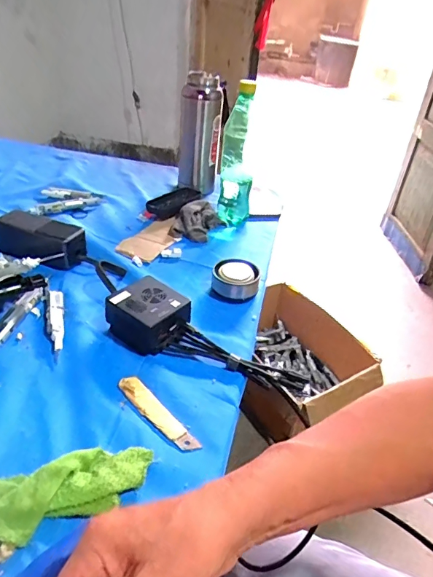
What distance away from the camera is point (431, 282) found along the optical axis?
1698mm

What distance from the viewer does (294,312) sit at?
1.337m

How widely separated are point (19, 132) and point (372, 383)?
1952 mm

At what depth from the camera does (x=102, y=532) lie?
0.821ft

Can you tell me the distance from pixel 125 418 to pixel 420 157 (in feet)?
5.823

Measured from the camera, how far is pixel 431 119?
1666 mm

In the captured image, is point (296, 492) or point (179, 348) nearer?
point (296, 492)

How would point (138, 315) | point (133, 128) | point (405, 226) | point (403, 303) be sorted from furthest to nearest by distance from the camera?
point (133, 128)
point (405, 226)
point (403, 303)
point (138, 315)

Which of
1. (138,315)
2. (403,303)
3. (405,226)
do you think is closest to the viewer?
(138,315)

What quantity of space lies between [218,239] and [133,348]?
29.7cm

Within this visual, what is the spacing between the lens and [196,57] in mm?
1921

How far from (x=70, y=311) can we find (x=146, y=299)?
0.357 ft

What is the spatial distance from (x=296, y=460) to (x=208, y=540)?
7.5cm

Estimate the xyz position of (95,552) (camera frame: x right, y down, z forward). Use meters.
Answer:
(-0.069, 0.152, 0.247)

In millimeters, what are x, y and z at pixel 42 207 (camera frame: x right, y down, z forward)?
(-300, -139, 741)

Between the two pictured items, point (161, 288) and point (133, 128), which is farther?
point (133, 128)

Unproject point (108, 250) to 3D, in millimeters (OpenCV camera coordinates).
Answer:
(-167, -58, 666)

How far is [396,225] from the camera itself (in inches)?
75.36

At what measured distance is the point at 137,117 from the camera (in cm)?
195.7

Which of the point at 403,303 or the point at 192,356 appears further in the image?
the point at 403,303

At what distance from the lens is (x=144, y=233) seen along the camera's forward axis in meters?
0.732

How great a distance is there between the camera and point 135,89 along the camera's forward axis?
185.0 cm

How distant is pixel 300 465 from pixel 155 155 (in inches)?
78.07
